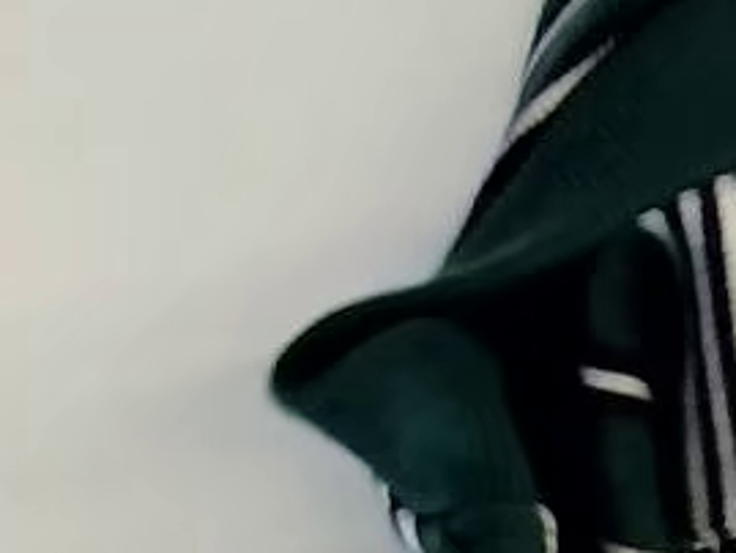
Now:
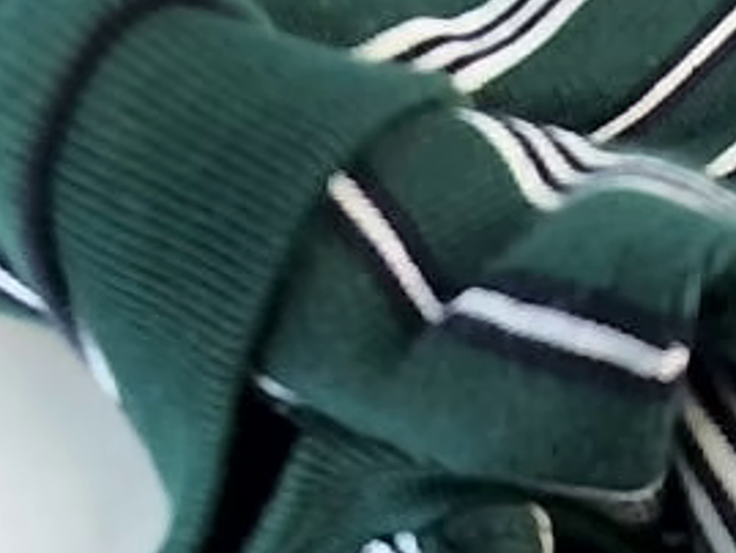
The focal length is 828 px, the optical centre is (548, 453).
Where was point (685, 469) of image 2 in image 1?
moved
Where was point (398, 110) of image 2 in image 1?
moved
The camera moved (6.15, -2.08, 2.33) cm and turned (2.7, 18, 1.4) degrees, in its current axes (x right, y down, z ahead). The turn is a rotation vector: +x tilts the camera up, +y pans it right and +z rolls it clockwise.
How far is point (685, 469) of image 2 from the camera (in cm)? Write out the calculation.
Match in image 1: it moved, so can't triangulate
Depth by eye ≈ 6.8 cm
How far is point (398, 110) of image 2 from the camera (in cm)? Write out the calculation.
Match in image 1: it moved, so can't triangulate
Depth by eye ≈ 6.4 cm
